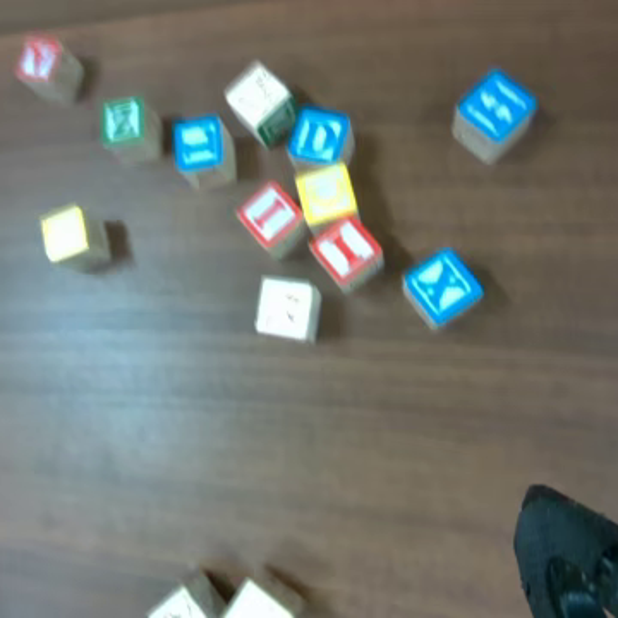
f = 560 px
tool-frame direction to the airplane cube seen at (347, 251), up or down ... down
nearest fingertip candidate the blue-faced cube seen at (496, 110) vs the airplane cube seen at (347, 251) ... airplane cube
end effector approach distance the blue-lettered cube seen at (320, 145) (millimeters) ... 260
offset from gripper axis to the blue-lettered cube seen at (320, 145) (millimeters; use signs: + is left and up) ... [-39, 23]
